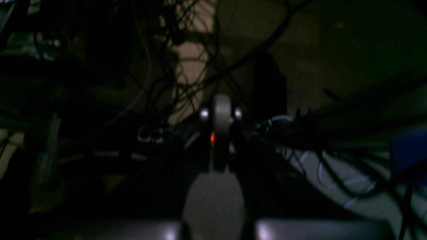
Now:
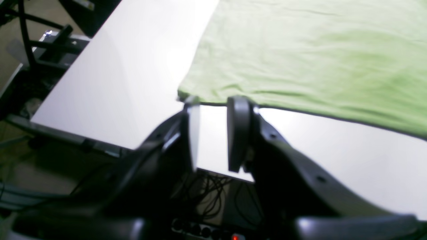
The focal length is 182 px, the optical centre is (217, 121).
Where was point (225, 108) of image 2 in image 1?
out of view
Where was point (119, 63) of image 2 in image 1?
out of view
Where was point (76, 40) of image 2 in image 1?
out of view
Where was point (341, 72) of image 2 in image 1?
out of view
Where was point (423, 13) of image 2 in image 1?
out of view
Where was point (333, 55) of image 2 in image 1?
out of view
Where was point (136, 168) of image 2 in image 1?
on the gripper
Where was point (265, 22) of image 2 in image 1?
out of view
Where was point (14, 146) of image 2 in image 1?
out of view
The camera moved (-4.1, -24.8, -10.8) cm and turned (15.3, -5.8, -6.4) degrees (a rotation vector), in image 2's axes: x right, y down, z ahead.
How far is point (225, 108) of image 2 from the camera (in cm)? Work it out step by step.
Match in image 1: out of view, so can't triangulate
Estimated depth ≈ 24.0 cm
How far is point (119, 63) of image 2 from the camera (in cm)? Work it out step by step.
Match in image 1: out of view, so can't triangulate
Estimated depth ≈ 29.5 cm
